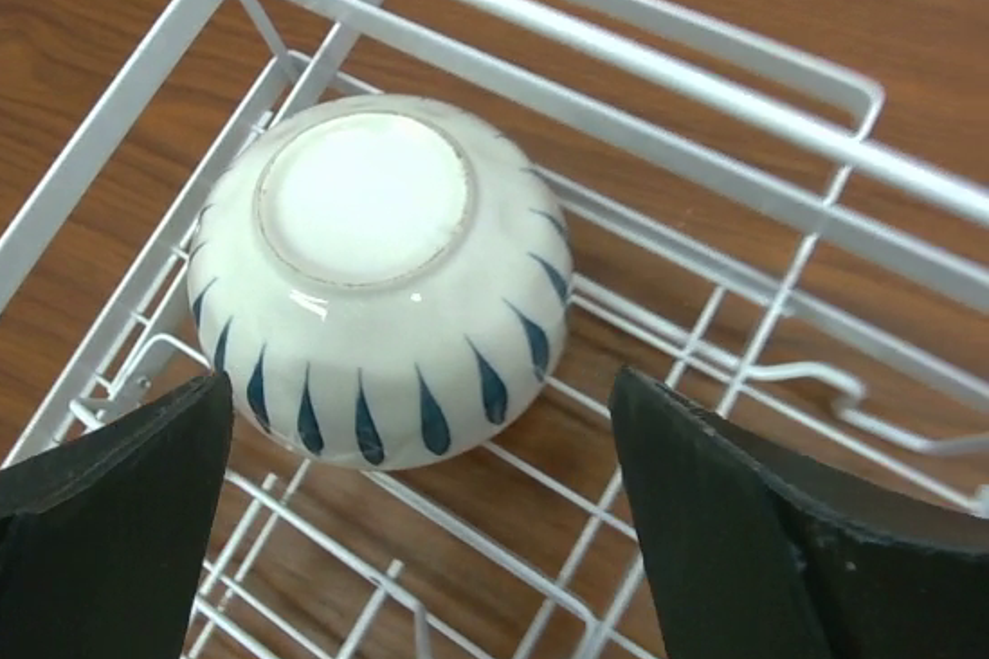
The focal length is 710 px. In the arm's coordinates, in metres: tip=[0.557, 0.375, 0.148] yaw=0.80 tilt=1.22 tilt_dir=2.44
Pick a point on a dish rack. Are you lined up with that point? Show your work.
Dish rack: pixel (779, 198)
Where the gripper would land, going straight down: (436, 404)
Gap right in the picture ≈ 0.080 m
Gap up in the picture ≈ 0.041 m
Picture right, in the arm's axes = (cos(yaw), sin(yaw)) = (cos(0.80), sin(0.80)) = (0.697, 0.717)
Picture up, in the arm's axes = (-sin(yaw), cos(yaw)) = (-0.717, 0.697)
Move = gap right * picture right + gap up * picture up = 0.080 * (0.697, 0.717) + 0.041 * (-0.717, 0.697) = (0.026, 0.086) m
Target = tip + move = (0.557, 0.375) + (0.026, 0.086) = (0.583, 0.461) m
Length of the move = sqrt(0.026^2 + 0.086^2) = 0.090 m
Lined up (within 0.02 m)? 0.090 >= 0.02, so no
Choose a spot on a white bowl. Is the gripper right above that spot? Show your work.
White bowl: pixel (382, 261)
Where the gripper would land, going straight down: (436, 404)
Gap right in the picture ≈ -0.010 m
Gap up in the picture ≈ 0.031 m
Picture right, in the arm's axes = (cos(yaw), sin(yaw)) = (cos(0.80), sin(0.80)) = (0.697, 0.717)
Picture up, in the arm's axes = (-sin(yaw), cos(yaw)) = (-0.717, 0.697)
Move = gap right * picture right + gap up * picture up = -0.010 * (0.697, 0.717) + 0.031 * (-0.717, 0.697) = (-0.029, 0.014) m
Target = tip + move = (0.557, 0.375) + (-0.029, 0.014) = (0.528, 0.389) m
Length of the move = sqrt((-0.029)^2 + 0.014^2) = 0.032 m
Lined up (within 0.02 m)? 0.032 >= 0.02, so no
